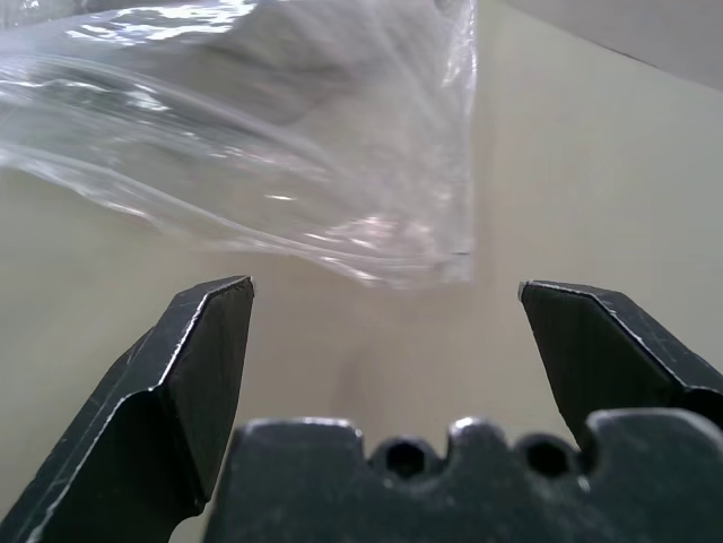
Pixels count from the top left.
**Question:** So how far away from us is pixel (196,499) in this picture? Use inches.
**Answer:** 2.6

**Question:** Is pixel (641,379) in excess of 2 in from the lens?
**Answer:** yes

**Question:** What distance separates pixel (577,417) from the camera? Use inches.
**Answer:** 3.2

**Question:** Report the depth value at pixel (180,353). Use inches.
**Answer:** 2.5

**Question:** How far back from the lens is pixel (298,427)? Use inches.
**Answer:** 2.1

